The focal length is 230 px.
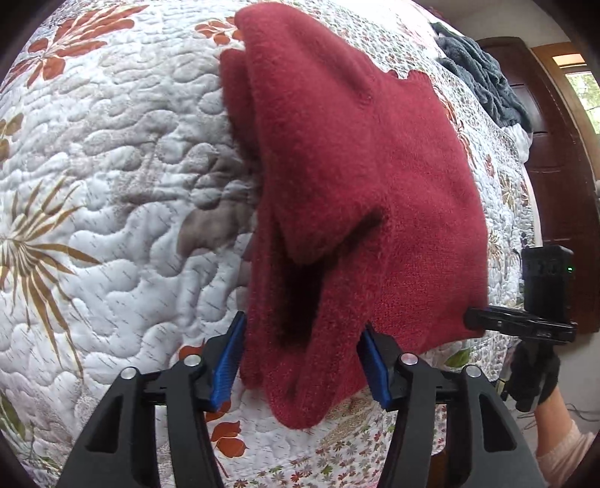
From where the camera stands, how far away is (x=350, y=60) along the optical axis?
106mm

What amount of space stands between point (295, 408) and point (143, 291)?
9.3 centimetres

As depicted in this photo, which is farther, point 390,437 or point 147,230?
point 390,437

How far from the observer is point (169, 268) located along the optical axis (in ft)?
0.353

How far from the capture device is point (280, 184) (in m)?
0.077

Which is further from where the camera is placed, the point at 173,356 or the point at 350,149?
the point at 173,356

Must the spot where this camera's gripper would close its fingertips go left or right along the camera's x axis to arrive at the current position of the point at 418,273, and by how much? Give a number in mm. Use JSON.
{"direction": "right", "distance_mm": 76}

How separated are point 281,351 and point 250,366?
0.082 ft

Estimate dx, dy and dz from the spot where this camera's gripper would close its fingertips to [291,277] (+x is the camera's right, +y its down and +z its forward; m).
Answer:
(-0.003, -0.026, -0.038)

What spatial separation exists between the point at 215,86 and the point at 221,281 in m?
0.134

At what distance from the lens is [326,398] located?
79 mm

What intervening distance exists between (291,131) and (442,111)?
0.222m

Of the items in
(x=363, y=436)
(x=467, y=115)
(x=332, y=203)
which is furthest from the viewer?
(x=467, y=115)

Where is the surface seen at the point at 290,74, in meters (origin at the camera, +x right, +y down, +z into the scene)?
(-0.004, -0.074, 0.073)

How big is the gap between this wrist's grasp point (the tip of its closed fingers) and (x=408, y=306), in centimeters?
6.9

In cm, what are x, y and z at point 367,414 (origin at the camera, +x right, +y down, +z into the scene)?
(6.6, 15.5, 17.8)

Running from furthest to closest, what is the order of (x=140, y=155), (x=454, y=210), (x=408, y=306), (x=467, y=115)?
(x=467, y=115) > (x=454, y=210) > (x=408, y=306) > (x=140, y=155)

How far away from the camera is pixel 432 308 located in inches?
5.66

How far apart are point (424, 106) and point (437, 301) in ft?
0.600

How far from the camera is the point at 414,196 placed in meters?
0.130

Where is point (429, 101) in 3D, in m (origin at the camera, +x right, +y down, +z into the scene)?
(0.138, -0.162, 0.174)

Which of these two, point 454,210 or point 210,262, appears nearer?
point 210,262

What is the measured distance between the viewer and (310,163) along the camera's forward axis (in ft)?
0.242

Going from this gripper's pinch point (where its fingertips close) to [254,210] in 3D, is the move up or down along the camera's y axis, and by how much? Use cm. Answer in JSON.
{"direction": "up", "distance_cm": 6.2}

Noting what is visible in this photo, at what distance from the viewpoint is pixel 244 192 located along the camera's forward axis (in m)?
0.133

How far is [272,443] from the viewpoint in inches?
5.21

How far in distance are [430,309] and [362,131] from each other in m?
0.126
